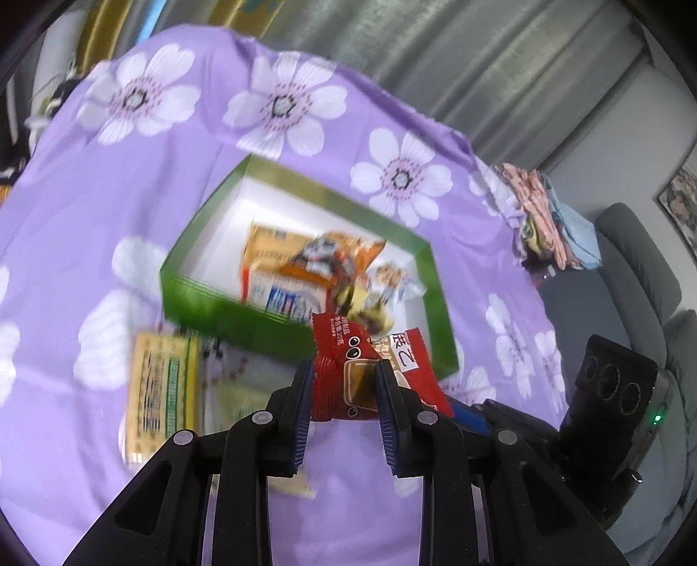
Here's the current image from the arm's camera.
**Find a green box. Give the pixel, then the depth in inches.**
(204, 300), 6.4 inches

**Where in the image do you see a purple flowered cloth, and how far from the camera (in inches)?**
(130, 209), 8.2 inches

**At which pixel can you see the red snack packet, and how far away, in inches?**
(348, 374), 4.9 inches

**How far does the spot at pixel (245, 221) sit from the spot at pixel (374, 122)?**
Approximately 14.0 inches.

